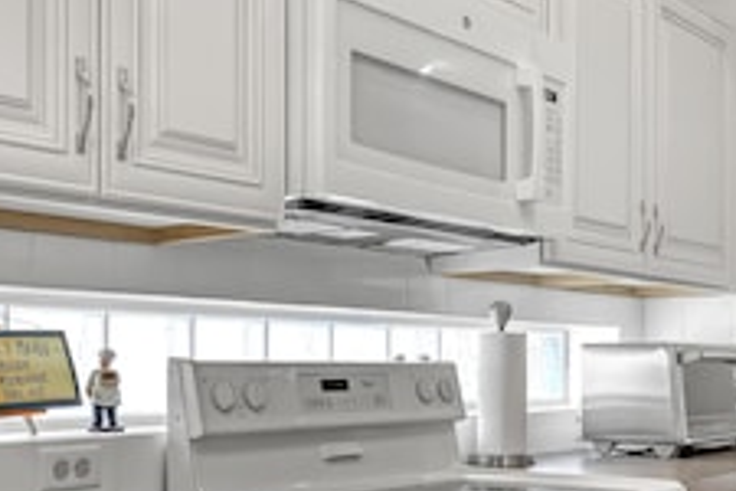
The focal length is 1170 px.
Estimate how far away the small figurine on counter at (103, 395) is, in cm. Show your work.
Edges: (102, 348), (105, 432)
Actual size ≈ 14.4 cm
Size in pixels = √((105 − 102)² + (432 − 348)²) = 84 px
Distance = focal length × actual size / size in pixels = 1170 × 14.4 / 84 = 200.6 cm
